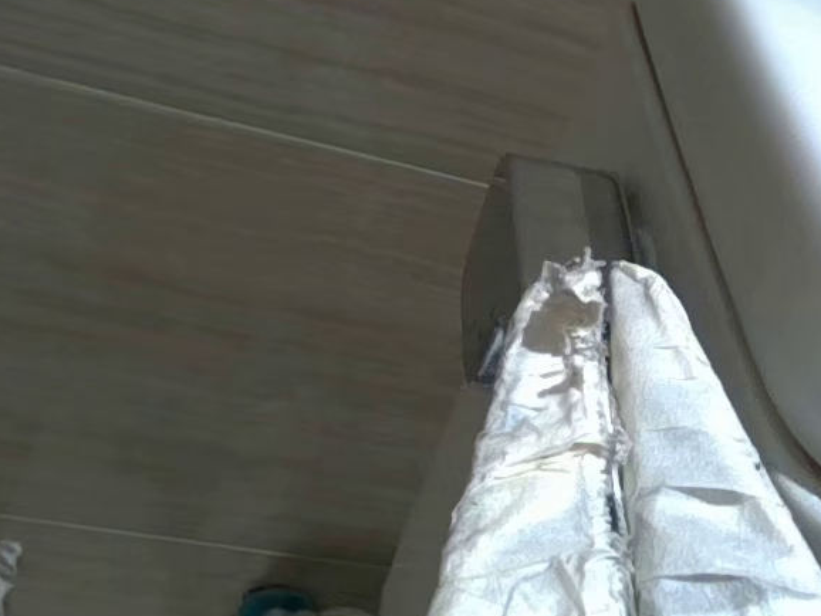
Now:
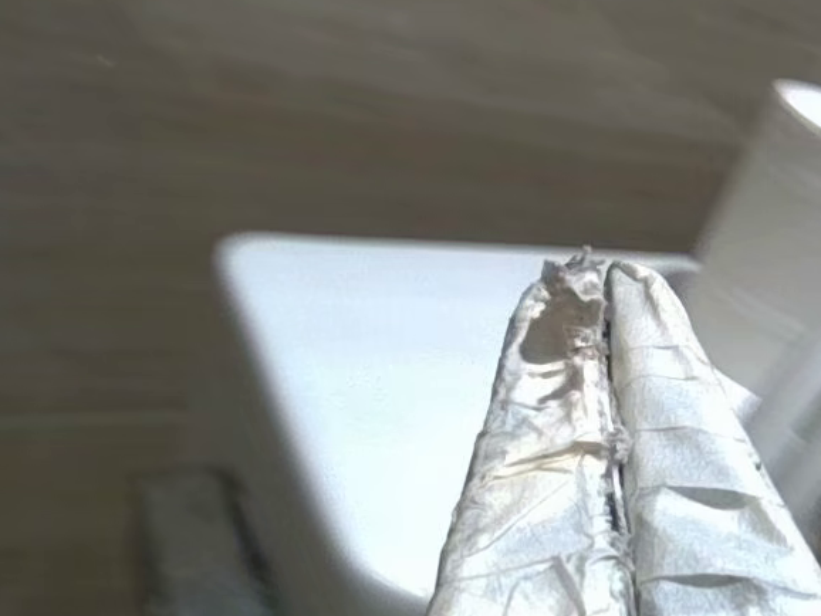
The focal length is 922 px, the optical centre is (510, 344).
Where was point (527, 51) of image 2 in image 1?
out of view
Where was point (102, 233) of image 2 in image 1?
out of view
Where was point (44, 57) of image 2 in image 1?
out of view
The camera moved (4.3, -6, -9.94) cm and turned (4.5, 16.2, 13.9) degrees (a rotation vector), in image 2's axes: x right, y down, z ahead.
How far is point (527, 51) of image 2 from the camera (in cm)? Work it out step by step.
In image 1: out of view, so can't triangulate
Depth ≈ 47.7 cm
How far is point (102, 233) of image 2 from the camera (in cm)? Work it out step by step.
In image 1: out of view, so can't triangulate
Depth ≈ 42.9 cm
